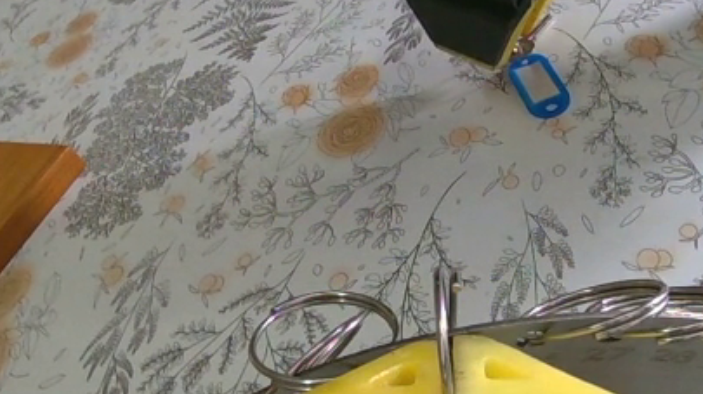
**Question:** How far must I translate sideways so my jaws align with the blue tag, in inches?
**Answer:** right 2.0

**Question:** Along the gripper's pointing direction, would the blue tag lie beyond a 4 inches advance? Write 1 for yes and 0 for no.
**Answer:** 1

